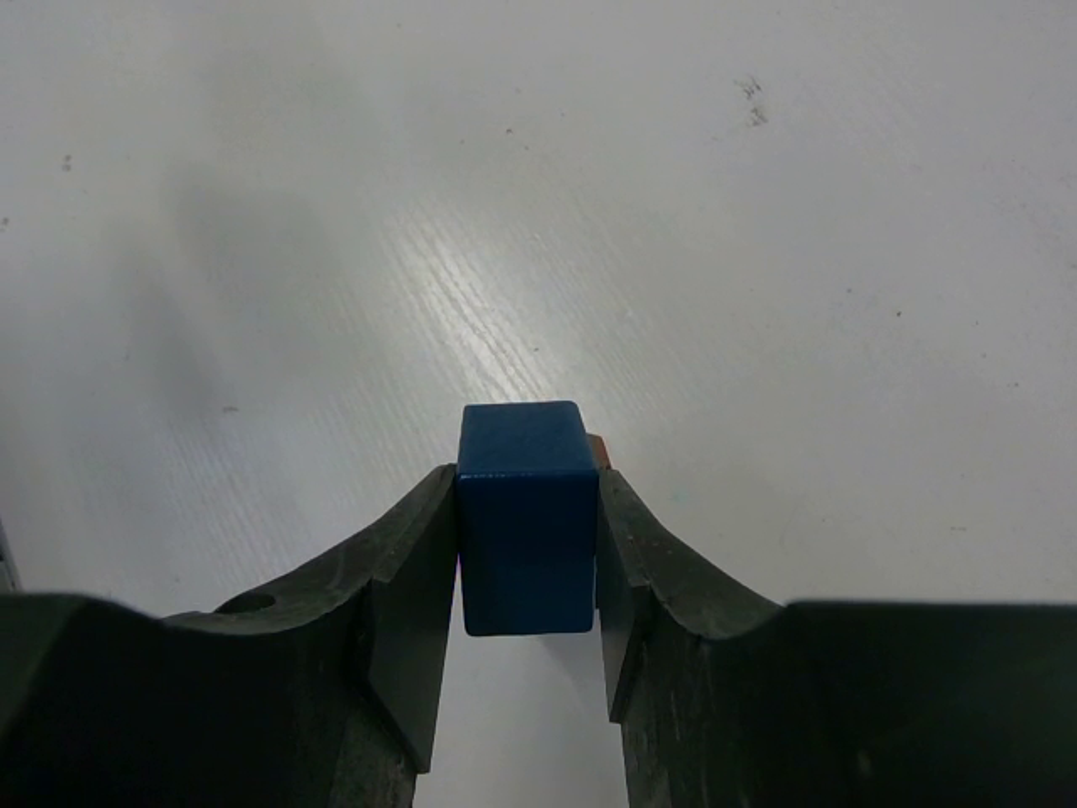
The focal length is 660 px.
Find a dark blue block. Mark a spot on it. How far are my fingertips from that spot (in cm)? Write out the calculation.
Where the fingertips would meet: pixel (527, 484), depth ≈ 14.9 cm
Dark blue block: pixel (527, 505), depth ≈ 13.6 cm
Ahead = object depth - fingertip depth = 13.6 - 14.9 = -1.3 cm
Right of the fingertips ≈ 0.1 cm
Down from the fingertips ≈ 0.3 cm
Straight-line distance = √(ahead² + right² + down²) = √((-1.3)² + 0.1² + 0.3²) = 1.3 cm
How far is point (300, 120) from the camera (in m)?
0.322
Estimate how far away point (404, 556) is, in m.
0.093
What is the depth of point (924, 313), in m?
0.274
